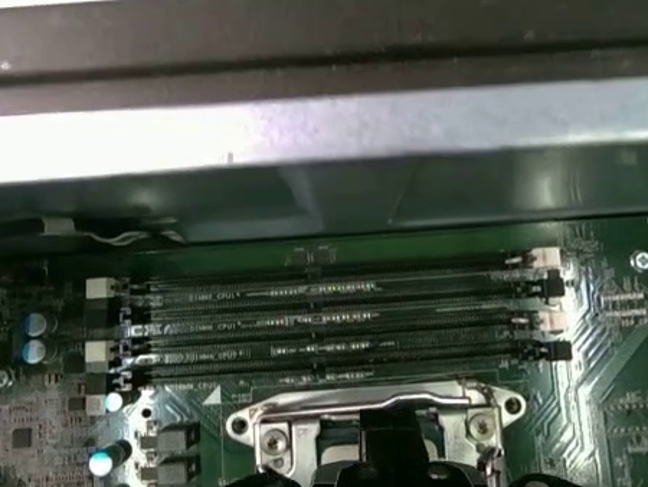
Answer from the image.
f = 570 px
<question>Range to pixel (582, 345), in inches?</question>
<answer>7.8 in.</answer>
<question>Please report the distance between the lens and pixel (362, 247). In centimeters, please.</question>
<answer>20.5 cm.</answer>
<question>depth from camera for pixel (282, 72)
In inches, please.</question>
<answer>2.3 in.</answer>
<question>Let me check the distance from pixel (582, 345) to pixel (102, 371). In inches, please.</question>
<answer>6.4 in.</answer>
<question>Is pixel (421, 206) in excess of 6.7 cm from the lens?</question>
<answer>Yes.</answer>
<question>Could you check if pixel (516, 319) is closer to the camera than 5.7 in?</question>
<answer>No.</answer>
